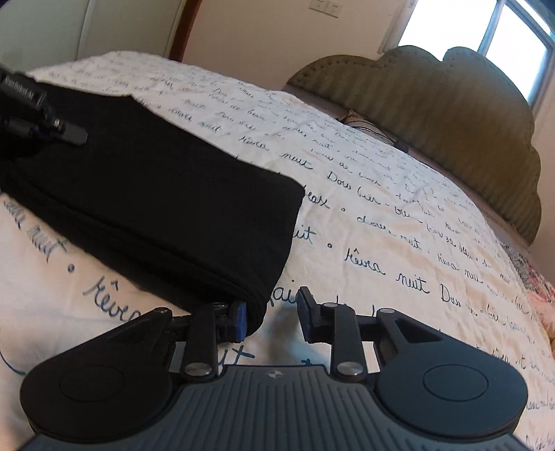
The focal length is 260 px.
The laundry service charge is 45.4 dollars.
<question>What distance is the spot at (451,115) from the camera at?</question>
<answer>Approximately 111.0 centimetres.</answer>
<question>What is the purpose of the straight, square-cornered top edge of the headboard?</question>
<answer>The top edge of the headboard is not straight and square-cornered; it is curved.</answer>
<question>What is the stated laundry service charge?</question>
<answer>The stated laundry service charge is 45.4 dollars.</answer>
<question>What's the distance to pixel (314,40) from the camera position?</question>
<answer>Approximately 111.6 centimetres.</answer>
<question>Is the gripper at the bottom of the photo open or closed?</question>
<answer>The gripper is open, with its fingers held apart.</answer>
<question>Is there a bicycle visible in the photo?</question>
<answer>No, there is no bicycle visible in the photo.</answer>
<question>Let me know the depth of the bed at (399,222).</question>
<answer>Approximately 31.1 centimetres.</answer>
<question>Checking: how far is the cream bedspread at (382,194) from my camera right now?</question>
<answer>Approximately 35.8 centimetres.</answer>
